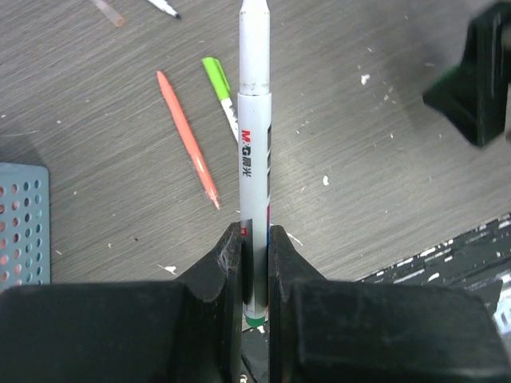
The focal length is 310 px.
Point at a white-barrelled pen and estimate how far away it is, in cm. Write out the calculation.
Position in the image: (254, 120)
Edges: (239, 163), (270, 163)
Span in the image = 270 − 239 = 31 px
True span ≈ 1.0 cm
Depth = focal length × true span ÷ span in the image = 310 × 1.0 ÷ 31 = 10.0 cm
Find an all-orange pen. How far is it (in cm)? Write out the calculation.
Position in the image: (188, 140)
Edges: (159, 71), (218, 208)
Span in the image = √((218 − 159)² + (208 − 71)²) = 149 px
True span ≈ 14.4 cm
Depth = focal length × true span ÷ span in the image = 310 × 14.4 ÷ 149 = 30.0 cm
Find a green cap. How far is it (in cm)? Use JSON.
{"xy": [219, 87], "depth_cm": 29.8}
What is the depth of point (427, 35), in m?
0.299
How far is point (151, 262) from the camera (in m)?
0.335
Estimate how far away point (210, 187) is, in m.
0.315
